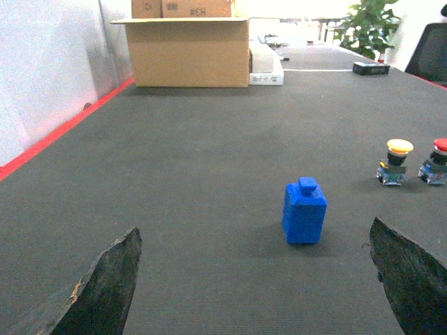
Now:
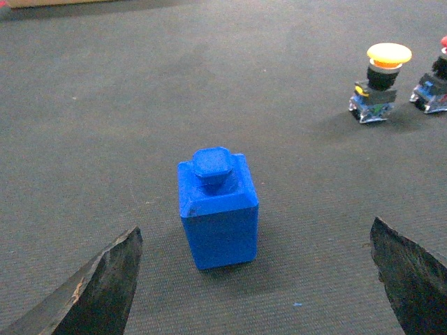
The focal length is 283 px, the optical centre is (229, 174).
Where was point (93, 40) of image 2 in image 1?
[199, 114]
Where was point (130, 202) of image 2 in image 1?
[244, 208]
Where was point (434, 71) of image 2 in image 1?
[431, 159]
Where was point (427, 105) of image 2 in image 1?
[428, 179]
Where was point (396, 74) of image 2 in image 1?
[404, 157]
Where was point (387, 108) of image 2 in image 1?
[400, 177]
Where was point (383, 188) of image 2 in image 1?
[394, 220]
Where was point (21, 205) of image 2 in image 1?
[182, 202]
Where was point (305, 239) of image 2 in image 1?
[346, 237]
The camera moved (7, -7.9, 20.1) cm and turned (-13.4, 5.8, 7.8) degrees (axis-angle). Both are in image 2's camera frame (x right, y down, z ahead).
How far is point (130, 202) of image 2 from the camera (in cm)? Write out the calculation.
In image 1: (244, 208)
Lens distortion: small
Without the rotation = (244, 208) rotated by (13.4, -5.8, -7.8) degrees = (215, 141)
Shift in x = 215 - 130 = 85 px
Pixels from centre = 215 - 229 = -14 px
Depth = (focal length × move right - pixels from centre × move ahead) / shift = (283 × 7 - (-14) × 20.1) / 85 = (1981 - (-281.4)) / 85 = 2262.4 / 85 = 26.6 cm
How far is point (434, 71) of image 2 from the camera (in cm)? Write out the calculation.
In image 1: (431, 159)
Lens distortion: small
Without the rotation = (431, 159) rotated by (13.4, -5.8, -7.8) degrees = (391, 68)
Shift in x = 391 - 434 = -43 px
Pixels from centre = 391 - 229 = 162 px
Depth = (focal length × move right - pixels from centre × move ahead) / shift = (283 × 7 - 162 × 20.1) / (-43) = (1981 - 3256.2) / (-43) = -1275.2 / (-43) = 29.7 cm
